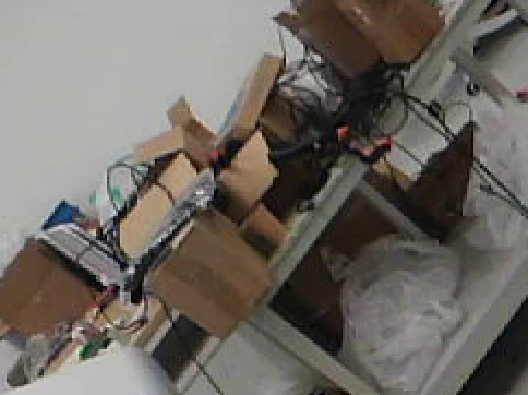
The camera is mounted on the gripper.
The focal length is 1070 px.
I'm curious how wide the box located at (40, 293) is. Give it in centimetres.
~22 centimetres
